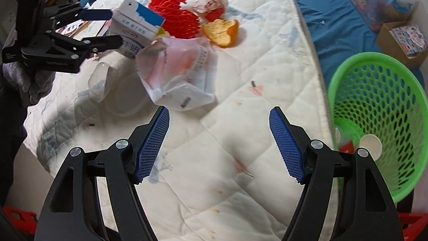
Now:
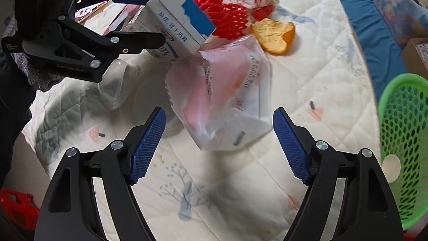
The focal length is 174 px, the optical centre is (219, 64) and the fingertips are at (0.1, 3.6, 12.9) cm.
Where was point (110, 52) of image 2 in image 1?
[85, 50]
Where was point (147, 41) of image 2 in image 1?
[109, 42]
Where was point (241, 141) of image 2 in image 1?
[188, 105]
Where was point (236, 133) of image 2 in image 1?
[183, 97]
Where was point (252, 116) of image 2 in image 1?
[198, 89]
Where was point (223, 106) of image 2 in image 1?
[174, 76]
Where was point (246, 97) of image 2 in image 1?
[195, 77]
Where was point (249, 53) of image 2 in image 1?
[199, 46]
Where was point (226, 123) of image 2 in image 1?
[175, 89]
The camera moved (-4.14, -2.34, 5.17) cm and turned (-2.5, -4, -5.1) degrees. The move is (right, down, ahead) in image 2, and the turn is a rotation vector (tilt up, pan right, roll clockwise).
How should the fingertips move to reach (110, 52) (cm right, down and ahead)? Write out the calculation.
Match in image 1: (85, 50)
Lens distortion: too large to triangulate
Depth by eye ≈ 11.6 cm
Right of the camera ≈ -8.4 cm
Down from the camera ≈ -0.9 cm
From the fingertips = (right, down, depth) - fingertips = (-8.4, -0.9, 11.6) - (0.1, 3.6, 12.9) = (-8.5, -4.5, -1.3) cm
Would the fingertips close on that exact spot? no
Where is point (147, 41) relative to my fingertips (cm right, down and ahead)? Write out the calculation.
Match in image 1: (109, 42)
Lens distortion: too large to triangulate
Depth by eye ≈ 14.3 cm
Right of the camera ≈ -6.2 cm
Down from the camera ≈ -2.0 cm
From the fingertips = (right, down, depth) - fingertips = (-6.2, -2.0, 14.3) - (0.1, 3.6, 12.9) = (-6.3, -5.6, 1.4) cm
Would the fingertips close on that exact spot? no
